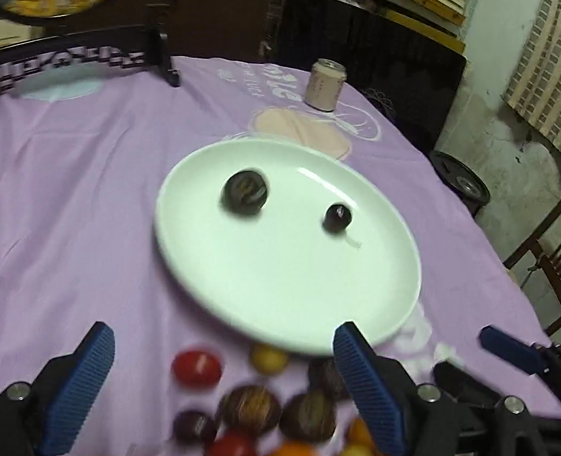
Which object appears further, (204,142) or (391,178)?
(391,178)

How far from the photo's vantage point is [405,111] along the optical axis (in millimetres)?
1413

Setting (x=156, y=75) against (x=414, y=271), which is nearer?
(x=414, y=271)

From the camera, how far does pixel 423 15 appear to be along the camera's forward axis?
1.231 metres

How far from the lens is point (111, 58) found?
0.464 metres

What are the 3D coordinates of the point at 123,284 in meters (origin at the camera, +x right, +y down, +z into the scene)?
(-0.119, 0.044, 0.231)

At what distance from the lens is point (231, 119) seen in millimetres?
470

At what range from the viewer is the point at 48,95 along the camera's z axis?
1.315 feet

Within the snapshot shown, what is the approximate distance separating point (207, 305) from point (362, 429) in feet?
0.454

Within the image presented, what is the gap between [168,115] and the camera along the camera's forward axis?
433mm

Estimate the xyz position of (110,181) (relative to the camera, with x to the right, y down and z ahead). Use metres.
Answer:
(-0.170, -0.049, 0.302)

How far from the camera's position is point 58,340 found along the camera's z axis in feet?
0.590

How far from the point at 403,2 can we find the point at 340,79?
3.537 ft

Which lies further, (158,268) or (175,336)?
(158,268)

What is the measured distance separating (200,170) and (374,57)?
1.198m

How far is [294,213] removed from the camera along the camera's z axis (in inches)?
13.60

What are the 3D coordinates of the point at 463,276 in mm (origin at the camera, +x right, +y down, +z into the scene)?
(233, 58, 368)

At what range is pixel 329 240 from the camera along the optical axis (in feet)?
1.088

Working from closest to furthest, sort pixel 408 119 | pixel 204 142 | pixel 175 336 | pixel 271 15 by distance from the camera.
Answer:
1. pixel 175 336
2. pixel 204 142
3. pixel 271 15
4. pixel 408 119

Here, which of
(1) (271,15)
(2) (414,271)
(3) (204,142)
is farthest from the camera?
(1) (271,15)

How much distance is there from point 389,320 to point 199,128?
338 millimetres

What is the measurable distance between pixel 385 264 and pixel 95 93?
48.0 centimetres

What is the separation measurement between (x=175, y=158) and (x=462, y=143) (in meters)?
1.642
